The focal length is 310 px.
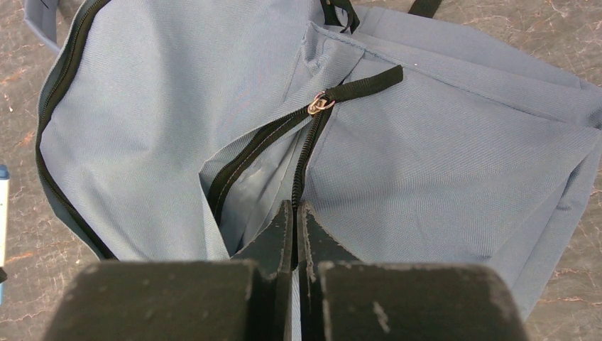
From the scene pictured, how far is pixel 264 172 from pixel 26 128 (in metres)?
0.439

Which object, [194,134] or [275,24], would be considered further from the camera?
[194,134]

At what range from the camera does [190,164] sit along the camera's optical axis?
257 mm

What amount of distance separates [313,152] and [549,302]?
0.937 feet

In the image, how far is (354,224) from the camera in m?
0.233

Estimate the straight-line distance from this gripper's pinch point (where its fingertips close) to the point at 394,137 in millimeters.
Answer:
111

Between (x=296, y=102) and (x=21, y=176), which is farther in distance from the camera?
(x=21, y=176)

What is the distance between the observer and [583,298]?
295 millimetres

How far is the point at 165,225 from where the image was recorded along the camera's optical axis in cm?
25.2

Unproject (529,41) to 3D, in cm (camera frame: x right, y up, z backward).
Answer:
(24.1, 13.7, -31.9)

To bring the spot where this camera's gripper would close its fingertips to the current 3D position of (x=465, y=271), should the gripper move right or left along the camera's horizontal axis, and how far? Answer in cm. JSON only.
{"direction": "right", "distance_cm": 2.0}

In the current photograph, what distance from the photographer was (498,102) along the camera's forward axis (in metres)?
0.226

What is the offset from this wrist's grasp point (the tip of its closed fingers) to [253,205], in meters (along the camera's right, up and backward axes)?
(-0.035, -0.010, -0.094)

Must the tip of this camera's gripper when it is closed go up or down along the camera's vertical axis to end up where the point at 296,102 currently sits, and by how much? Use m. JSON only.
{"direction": "up", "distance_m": 0.065}

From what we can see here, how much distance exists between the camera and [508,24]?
1.063 ft

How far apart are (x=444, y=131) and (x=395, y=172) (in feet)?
0.155

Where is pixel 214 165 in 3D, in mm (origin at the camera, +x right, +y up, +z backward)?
(-62, 5, -223)

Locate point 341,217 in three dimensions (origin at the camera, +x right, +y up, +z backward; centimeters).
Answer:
(3.2, -3.4, -23.3)

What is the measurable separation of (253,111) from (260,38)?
56 millimetres

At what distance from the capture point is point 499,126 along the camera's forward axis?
0.732 ft

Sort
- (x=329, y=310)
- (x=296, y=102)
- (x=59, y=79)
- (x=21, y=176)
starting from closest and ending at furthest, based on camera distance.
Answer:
(x=329, y=310) < (x=296, y=102) < (x=59, y=79) < (x=21, y=176)

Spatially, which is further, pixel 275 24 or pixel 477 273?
pixel 275 24

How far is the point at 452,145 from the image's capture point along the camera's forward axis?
0.222m

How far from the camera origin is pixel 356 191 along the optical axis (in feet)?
0.752

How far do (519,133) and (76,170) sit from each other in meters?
0.341

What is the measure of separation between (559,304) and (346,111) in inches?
11.45

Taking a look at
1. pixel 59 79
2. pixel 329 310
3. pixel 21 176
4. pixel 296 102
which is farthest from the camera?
pixel 21 176
